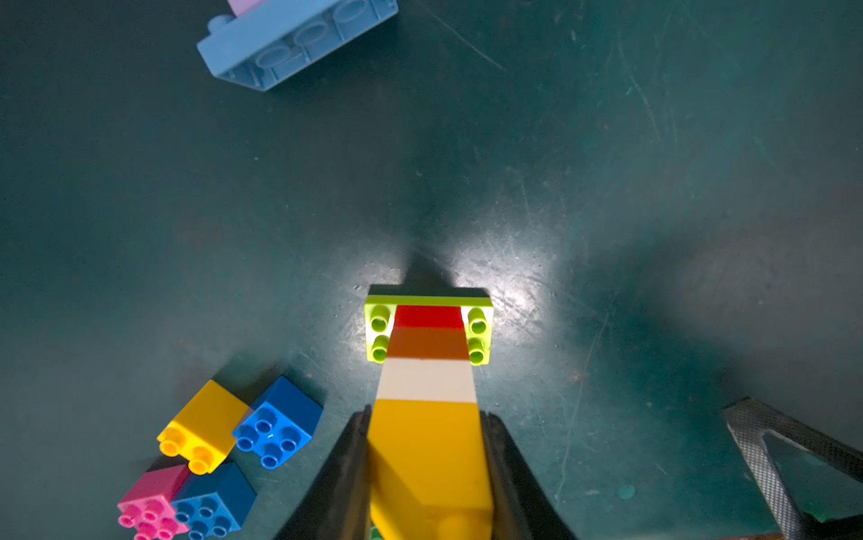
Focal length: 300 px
1. Assuming grippers parked at each side edge of the image and the closer one picks things up, will the right gripper pick up the pink brick located at (145, 505)?
No.
2. Would panning the wrist camera slightly left bring the pink brick located at (145, 505) nearer the image centre?
Yes.
